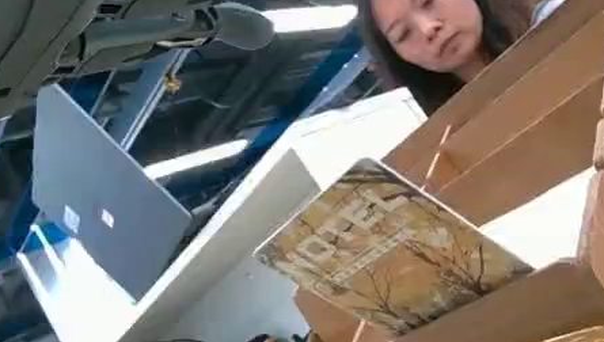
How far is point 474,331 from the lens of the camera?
0.421 ft

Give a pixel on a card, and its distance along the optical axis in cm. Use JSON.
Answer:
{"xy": [383, 251], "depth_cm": 12.8}

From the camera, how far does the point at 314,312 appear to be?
27.6cm

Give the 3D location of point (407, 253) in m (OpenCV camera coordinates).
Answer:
(0.023, 0.018, 0.126)

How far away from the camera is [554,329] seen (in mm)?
113

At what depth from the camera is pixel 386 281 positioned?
0.442ft

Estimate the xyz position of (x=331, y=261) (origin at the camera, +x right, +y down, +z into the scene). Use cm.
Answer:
(0.7, 2.1, 13.4)

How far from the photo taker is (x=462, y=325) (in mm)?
130

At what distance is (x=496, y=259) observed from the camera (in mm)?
120

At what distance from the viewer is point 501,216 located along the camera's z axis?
0.197m

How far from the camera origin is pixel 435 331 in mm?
136

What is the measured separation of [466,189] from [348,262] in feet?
0.282
